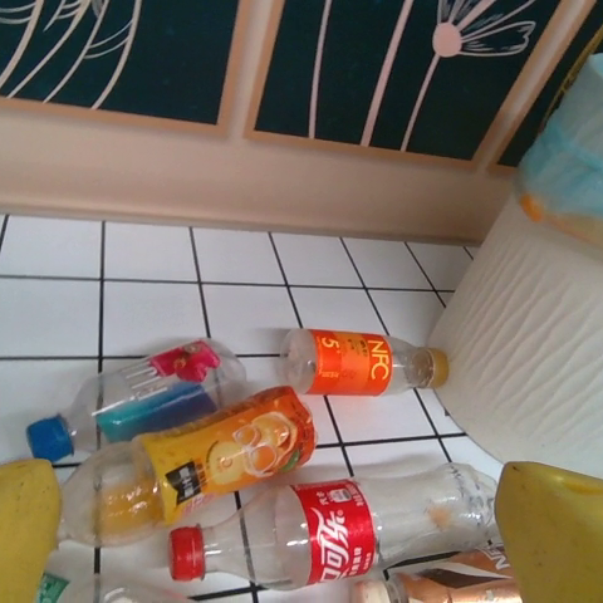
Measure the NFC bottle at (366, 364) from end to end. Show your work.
Actual size ~ 16.2 cm
Edges: (281, 360), (448, 369)
Size in pixels = sqrt((448 - 281)**2 + (369 - 360)**2) = 167 px
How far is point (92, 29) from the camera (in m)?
0.464
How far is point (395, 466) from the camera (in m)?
0.430
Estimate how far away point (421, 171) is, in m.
0.665
